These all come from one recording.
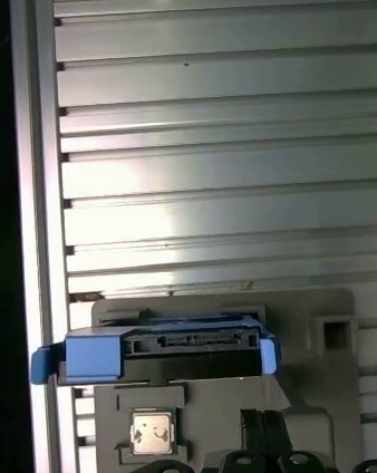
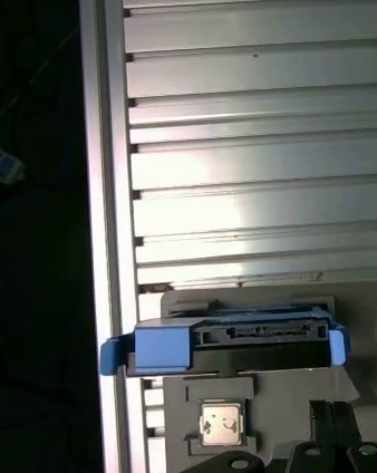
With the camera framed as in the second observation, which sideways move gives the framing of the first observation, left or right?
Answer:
right
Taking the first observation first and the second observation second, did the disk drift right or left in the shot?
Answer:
right
